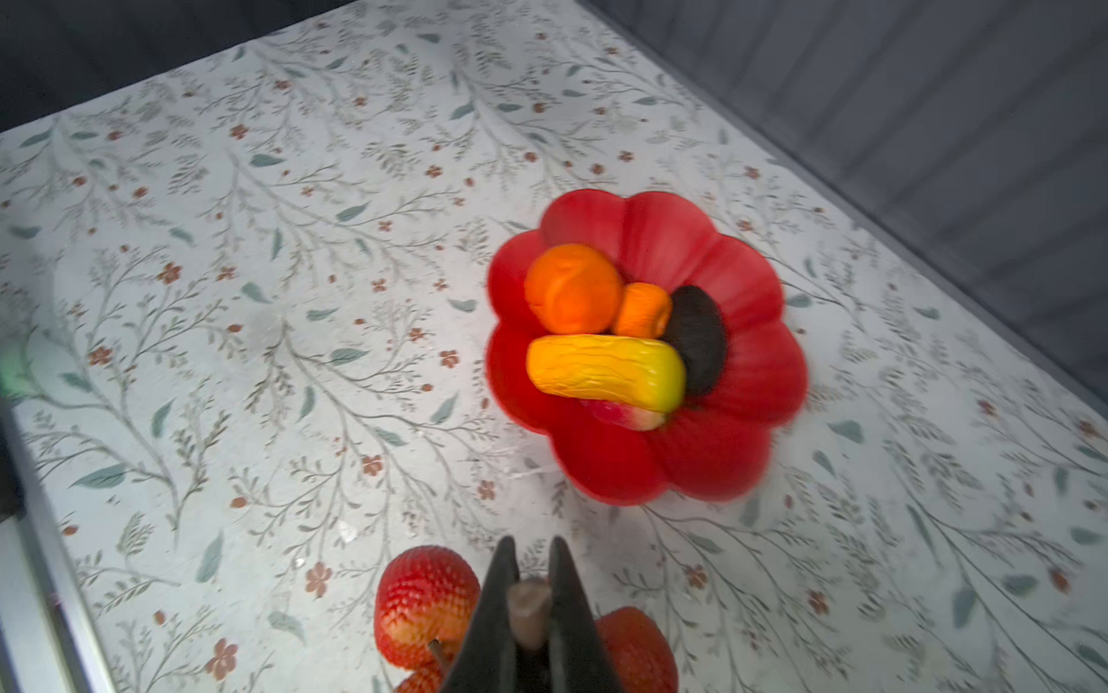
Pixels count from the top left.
The estimated distance from the dark avocado at pixel x=694, y=335 to the small orange round at pixel x=575, y=284 is 10.4 cm.
Along the camera's viewing axis, the strawberry at pixel x=632, y=667 is 11.0 cm out.
The range from the camera to the small orange round at pixel x=575, y=284 is 28.4 cm.
Width-wise, the red flower-shaped fruit bowl comes in at 24.2 cm.
